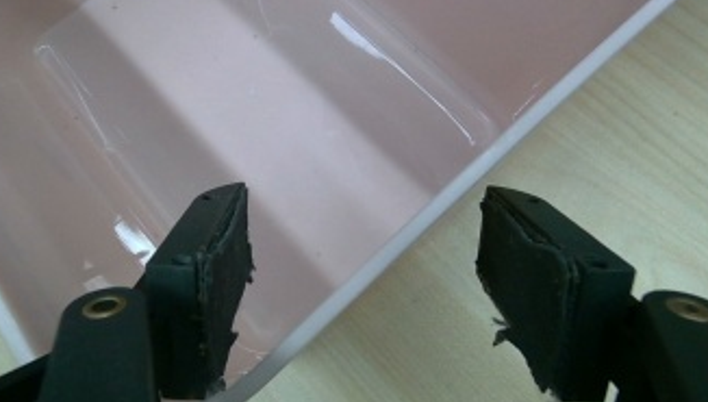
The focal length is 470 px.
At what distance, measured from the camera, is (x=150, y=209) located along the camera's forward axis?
20.5 centimetres

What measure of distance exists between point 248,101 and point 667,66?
0.638ft

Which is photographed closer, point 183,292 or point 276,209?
point 183,292

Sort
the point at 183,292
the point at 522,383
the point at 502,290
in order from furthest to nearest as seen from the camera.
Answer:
1. the point at 522,383
2. the point at 502,290
3. the point at 183,292

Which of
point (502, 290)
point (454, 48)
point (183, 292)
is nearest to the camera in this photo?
point (183, 292)

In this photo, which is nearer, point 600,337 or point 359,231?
point 600,337

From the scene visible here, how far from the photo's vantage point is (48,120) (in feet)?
0.709

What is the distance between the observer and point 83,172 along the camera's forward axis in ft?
0.683

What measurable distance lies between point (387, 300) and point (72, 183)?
0.151 metres

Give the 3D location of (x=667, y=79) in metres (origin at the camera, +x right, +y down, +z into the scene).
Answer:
(0.143, -0.056, 0.223)

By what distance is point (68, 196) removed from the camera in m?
0.205

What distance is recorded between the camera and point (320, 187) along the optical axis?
20.7 centimetres

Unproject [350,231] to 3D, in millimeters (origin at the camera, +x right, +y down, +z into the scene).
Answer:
(-2, 13, 202)

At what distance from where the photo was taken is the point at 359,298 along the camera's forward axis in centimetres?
19.6

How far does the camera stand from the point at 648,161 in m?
0.212

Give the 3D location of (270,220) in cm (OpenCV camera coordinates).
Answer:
(-3.6, 0.8, 20.3)

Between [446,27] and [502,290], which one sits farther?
[446,27]

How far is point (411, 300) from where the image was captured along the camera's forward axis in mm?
196

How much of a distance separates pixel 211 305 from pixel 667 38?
248 millimetres

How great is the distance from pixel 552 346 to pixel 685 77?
8.11 inches

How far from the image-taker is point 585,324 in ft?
0.238

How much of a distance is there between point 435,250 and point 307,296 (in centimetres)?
5.7

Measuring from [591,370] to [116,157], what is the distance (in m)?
0.205
